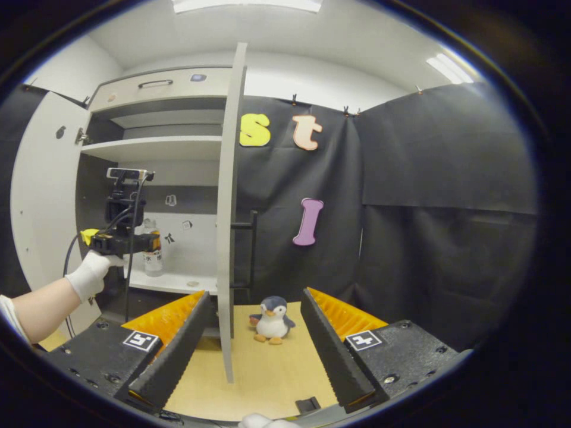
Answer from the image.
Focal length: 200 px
<question>Please tell me the depth of the spot at (312, 154) as seen from the camera.</question>
<answer>1.019 metres</answer>
<question>what is distance of the toy penguin at (272, 320) to the camera</question>
<answer>0.615 metres</answer>
<question>Report the depth difference of the spot at (326, 170) with respect to the spot at (405, 200).</question>
<answer>0.184 metres</answer>
<question>Estimate how far from the lens the spot at (146, 275) is.</question>
<answer>0.420 metres</answer>
<question>I'd like to know the distance between the spot at (312, 154) and the toy penguin at (272, 320).</question>
<answer>0.942 metres</answer>
<question>please estimate depth for the spot at (289, 304)</question>
<answer>0.936 metres</answer>
<question>I'd like to know the distance between the spot at (326, 170) and the spot at (328, 83).</question>
<answer>0.847 metres</answer>
